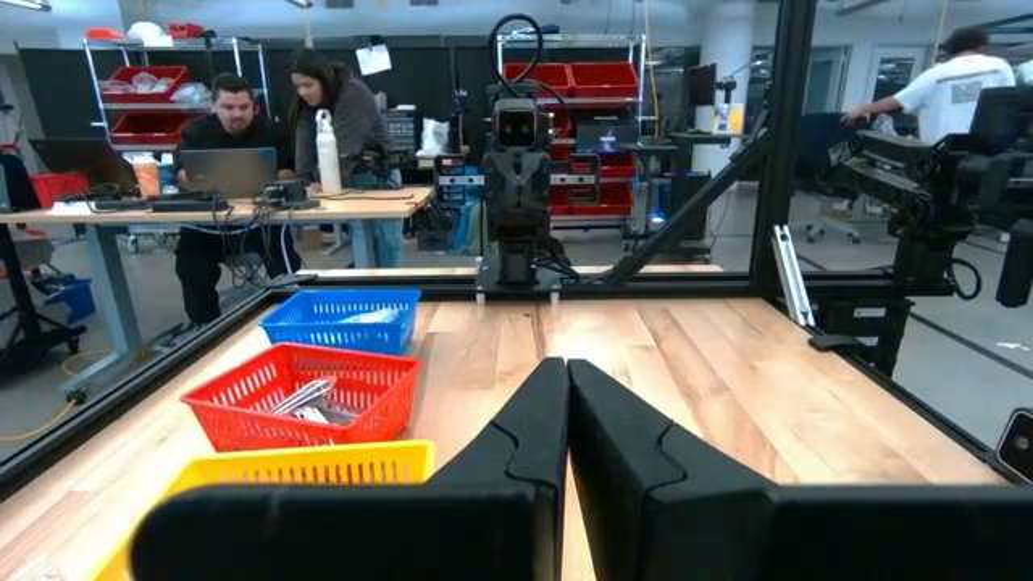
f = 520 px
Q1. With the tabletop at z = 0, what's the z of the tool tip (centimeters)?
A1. The drop is 20.6 cm.

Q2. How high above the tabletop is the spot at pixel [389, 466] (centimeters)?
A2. Its height is 4.9 cm.

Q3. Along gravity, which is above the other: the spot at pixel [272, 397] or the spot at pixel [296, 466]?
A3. It's the spot at pixel [296, 466].

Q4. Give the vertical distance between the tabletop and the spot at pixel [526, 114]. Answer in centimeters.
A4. Its height is 25.4 cm.

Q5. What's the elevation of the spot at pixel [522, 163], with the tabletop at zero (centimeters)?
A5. Its height is 20.4 cm.

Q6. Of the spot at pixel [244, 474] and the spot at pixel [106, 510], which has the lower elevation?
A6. The spot at pixel [106, 510] is lower.

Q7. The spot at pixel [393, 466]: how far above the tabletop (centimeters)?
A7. It's 4.8 cm up.

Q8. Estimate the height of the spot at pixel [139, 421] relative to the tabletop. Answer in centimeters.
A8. Its height is 0.0 cm.

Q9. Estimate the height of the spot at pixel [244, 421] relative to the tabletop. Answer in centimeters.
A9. Its height is 4.8 cm.

